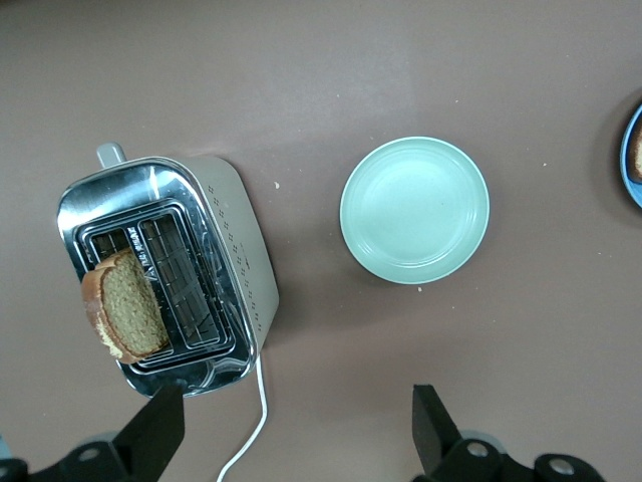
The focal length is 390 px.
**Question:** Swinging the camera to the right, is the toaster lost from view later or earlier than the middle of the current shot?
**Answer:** earlier

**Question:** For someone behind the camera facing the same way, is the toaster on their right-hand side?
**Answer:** no

